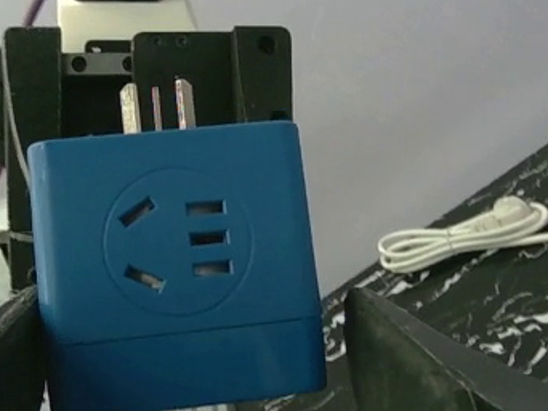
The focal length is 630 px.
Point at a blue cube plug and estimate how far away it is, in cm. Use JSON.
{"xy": [175, 268], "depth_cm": 12.8}
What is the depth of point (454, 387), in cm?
8.6
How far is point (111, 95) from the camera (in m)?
0.254
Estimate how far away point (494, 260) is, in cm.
62.3
